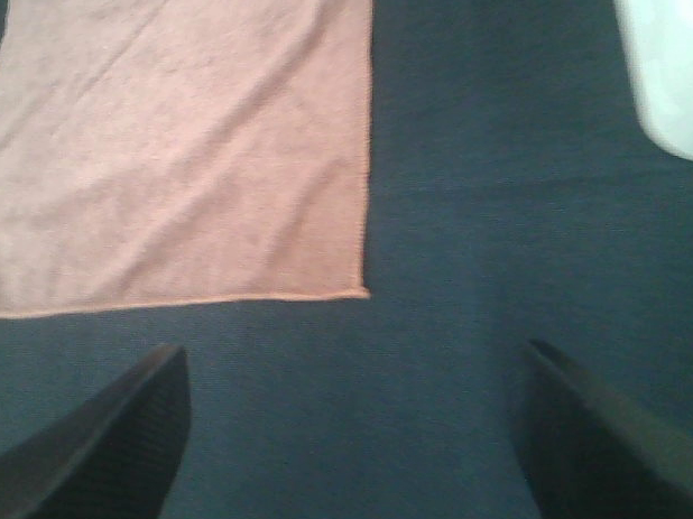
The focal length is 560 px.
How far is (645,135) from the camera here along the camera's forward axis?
0.325m

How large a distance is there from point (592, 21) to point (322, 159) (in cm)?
19.4

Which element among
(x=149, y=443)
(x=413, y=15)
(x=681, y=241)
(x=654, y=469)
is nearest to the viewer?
(x=654, y=469)

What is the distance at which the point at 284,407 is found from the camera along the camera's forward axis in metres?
0.329

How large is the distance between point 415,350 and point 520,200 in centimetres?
10.8

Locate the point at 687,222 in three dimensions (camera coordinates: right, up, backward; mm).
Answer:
(184, 20, -304)

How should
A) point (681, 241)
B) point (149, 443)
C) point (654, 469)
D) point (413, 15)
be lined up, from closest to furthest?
1. point (654, 469)
2. point (149, 443)
3. point (681, 241)
4. point (413, 15)

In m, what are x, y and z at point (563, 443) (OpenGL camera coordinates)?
(0.037, -0.031, -0.097)

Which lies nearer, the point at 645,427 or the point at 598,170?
the point at 645,427

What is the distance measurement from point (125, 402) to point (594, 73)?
345 mm

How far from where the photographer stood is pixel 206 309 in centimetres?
36.1

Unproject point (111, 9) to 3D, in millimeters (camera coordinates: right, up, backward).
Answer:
(-199, 212, -472)

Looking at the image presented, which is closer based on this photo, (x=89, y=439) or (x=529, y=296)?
(x=89, y=439)

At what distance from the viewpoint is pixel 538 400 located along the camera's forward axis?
105mm

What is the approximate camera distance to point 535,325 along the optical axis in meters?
0.307

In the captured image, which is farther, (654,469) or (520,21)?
(520,21)

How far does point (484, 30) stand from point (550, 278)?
0.580 feet

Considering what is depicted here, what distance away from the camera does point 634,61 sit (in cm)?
33.5

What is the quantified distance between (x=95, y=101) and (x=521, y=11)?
1.068 feet

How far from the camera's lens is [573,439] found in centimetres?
9.3

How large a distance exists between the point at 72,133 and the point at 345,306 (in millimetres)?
267

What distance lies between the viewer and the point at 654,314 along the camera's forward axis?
0.294 meters

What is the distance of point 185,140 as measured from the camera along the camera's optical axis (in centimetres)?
40.8
